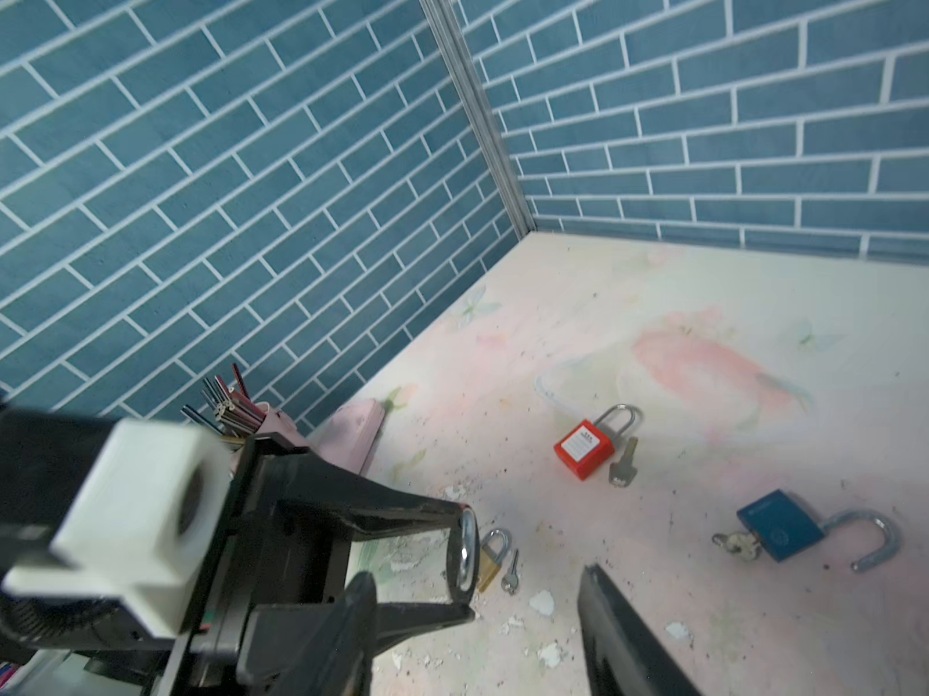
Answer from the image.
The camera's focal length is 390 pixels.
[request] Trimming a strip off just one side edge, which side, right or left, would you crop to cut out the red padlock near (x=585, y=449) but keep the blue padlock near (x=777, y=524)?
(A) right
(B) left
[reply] (B)
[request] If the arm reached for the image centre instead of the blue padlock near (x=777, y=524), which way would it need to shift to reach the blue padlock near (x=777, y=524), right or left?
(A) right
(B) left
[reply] (A)
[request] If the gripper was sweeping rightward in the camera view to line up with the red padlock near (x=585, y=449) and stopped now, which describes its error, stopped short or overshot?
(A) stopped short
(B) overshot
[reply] (A)
